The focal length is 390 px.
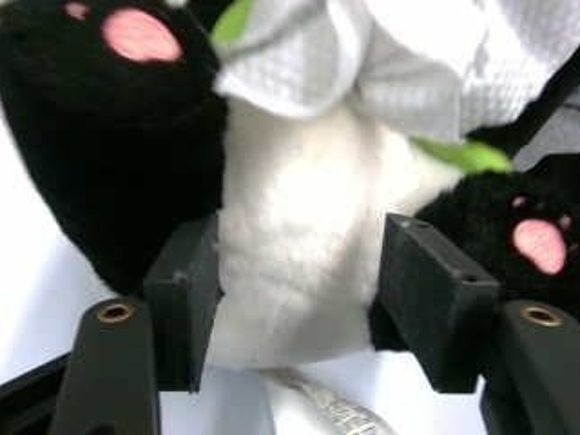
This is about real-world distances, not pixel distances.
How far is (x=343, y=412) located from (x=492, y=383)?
0.409 feet

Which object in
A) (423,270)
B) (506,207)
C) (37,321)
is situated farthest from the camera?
(37,321)

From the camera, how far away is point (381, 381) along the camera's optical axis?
18.7cm

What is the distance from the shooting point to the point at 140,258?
0.09 metres

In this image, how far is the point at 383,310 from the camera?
10.6cm

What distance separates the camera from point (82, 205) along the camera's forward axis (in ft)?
0.30

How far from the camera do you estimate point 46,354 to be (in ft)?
0.55

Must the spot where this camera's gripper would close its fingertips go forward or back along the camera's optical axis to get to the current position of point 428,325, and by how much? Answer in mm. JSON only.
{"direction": "back", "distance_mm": 36}

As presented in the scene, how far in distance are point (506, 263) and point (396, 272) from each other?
0.03 meters

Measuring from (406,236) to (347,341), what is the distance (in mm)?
53

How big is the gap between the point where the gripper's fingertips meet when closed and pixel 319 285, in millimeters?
15

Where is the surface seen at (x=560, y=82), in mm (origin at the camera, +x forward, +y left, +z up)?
(422, -280, 140)

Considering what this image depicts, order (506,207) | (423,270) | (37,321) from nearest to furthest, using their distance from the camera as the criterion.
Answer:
1. (423,270)
2. (506,207)
3. (37,321)

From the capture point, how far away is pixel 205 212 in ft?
0.32

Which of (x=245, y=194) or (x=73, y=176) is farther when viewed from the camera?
(x=245, y=194)

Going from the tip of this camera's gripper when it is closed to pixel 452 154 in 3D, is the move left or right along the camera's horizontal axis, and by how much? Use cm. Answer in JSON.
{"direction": "right", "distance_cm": 4.9}

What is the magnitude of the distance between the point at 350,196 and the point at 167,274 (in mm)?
67

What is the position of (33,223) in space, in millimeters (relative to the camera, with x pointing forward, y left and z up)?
(189, 129, -3)

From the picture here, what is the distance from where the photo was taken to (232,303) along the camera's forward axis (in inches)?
4.72

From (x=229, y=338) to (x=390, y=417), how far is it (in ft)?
0.33

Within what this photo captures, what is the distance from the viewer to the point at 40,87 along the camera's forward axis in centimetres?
7.3

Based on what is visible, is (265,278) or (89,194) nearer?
(89,194)

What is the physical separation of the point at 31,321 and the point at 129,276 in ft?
0.37

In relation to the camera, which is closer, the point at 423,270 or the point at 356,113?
the point at 423,270

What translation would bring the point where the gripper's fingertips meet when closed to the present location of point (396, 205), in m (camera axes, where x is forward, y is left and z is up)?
(0.009, -0.030, 0.011)

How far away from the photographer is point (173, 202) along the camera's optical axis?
0.285 ft

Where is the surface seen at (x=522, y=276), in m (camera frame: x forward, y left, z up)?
(0.104, -0.060, -0.015)
